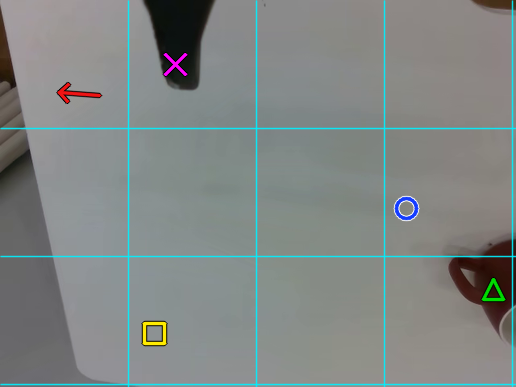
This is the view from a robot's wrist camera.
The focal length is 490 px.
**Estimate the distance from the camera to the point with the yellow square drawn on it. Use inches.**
Approx. 26.2in

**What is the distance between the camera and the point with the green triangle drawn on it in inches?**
Approx. 19.4in

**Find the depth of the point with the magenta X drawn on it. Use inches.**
Approx. 4.3in

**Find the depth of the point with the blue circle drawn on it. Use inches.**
Approx. 20.8in

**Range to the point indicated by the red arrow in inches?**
Approx. 19.8in

